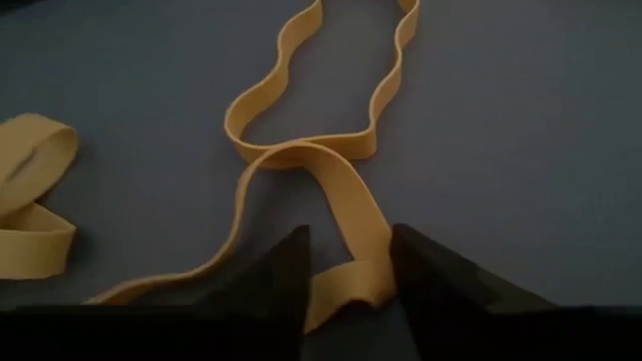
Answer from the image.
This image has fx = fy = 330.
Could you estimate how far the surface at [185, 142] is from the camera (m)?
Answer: About 0.139m.
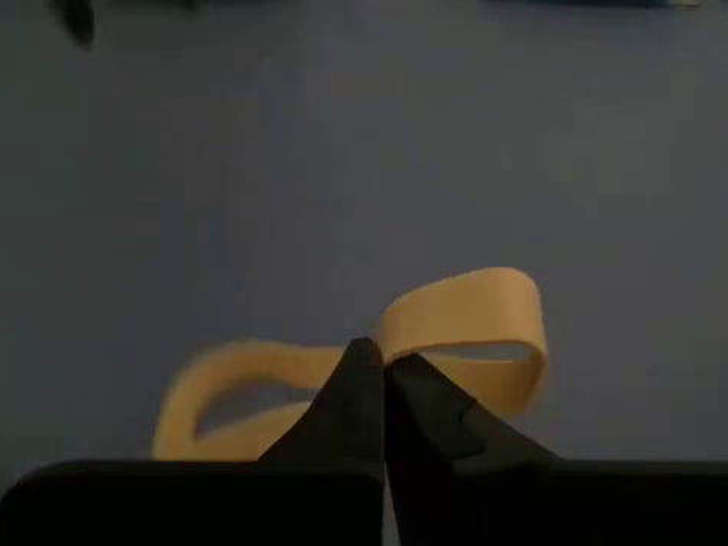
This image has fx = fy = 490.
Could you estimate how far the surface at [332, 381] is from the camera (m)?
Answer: About 0.082m.
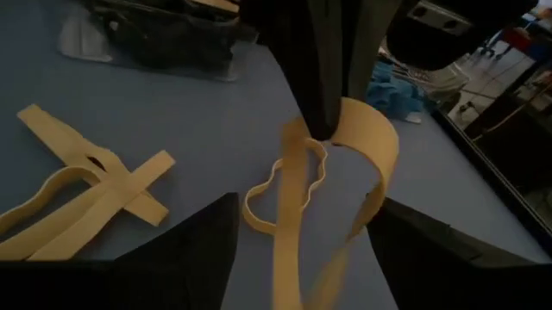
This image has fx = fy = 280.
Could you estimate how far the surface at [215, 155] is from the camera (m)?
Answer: About 0.302m.
